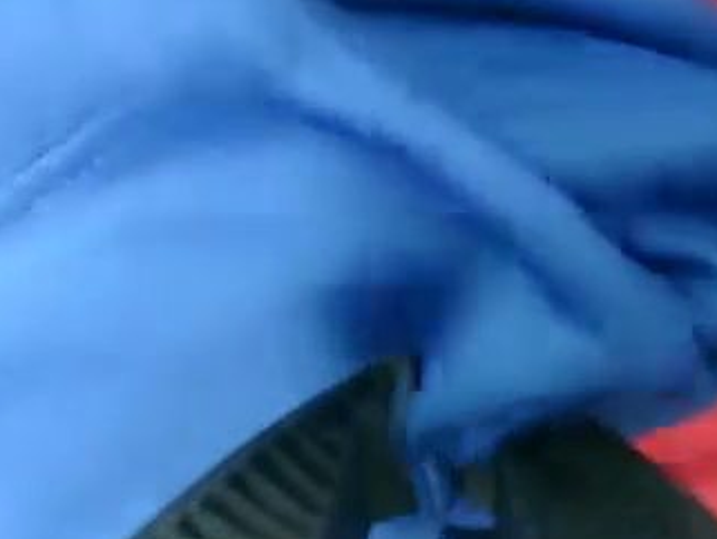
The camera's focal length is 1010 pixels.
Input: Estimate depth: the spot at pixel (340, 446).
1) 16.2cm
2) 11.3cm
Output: 2
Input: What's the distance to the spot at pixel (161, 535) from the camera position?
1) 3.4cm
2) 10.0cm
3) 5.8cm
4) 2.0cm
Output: 2
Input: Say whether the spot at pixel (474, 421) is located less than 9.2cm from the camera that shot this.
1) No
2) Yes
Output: 1
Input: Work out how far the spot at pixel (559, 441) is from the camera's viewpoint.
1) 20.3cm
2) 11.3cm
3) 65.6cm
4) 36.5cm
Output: 2
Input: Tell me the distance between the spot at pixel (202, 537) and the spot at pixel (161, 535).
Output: 0.4cm.
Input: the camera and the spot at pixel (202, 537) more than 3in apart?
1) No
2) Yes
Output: 2
